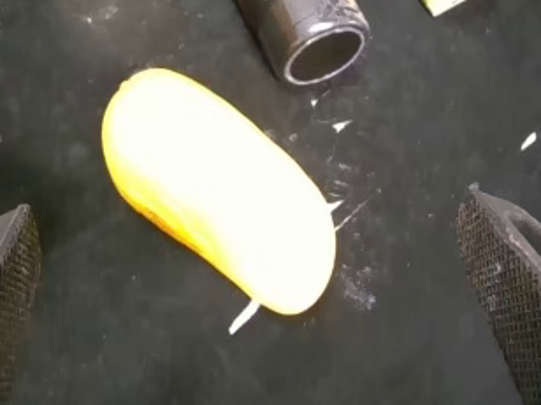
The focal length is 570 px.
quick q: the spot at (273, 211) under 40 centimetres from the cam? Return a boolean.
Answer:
true
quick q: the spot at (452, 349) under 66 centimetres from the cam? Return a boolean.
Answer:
true
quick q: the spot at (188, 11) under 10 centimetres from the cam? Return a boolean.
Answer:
false
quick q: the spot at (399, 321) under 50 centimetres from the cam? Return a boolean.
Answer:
true
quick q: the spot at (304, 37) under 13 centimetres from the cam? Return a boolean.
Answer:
false
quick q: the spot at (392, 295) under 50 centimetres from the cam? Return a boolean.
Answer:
true
